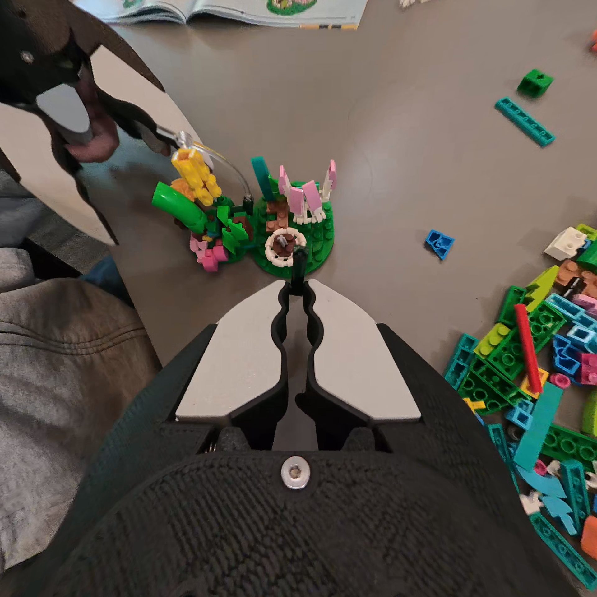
Query: Tell me: the spot at (210, 167) or the spot at (360, 387), which is nearer the camera?
Result: The spot at (360, 387)
Query: Okay, the spot at (572, 381) versus the spot at (329, 62): which one's closer to the camera?
Result: The spot at (572, 381)
Query: For this image, determine the depth of the spot at (556, 4).
Result: 7.9 inches
Query: i need the depth for the spot at (244, 162)
Result: 8.5 inches
Query: Checking: how far is the spot at (561, 253) from my camera right now?
Result: 5.8 inches
Query: How far apart are the spot at (561, 253) and the spot at (329, 62) in real space, point to point?
Result: 9.4 inches
